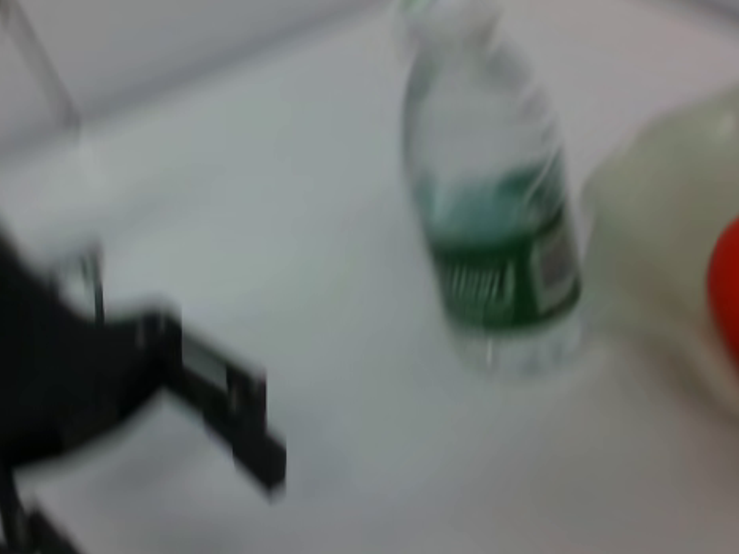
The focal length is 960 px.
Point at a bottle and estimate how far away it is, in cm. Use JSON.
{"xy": [480, 140], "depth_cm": 35.4}
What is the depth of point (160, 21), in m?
0.772
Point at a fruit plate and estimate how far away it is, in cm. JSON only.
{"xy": [663, 198], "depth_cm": 43.1}
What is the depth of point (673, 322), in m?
0.415
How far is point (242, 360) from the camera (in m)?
0.482
